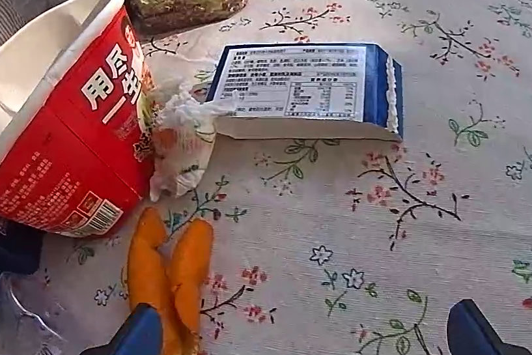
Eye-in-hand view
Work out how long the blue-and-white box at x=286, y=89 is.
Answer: It measures roughly 10.4 centimetres.
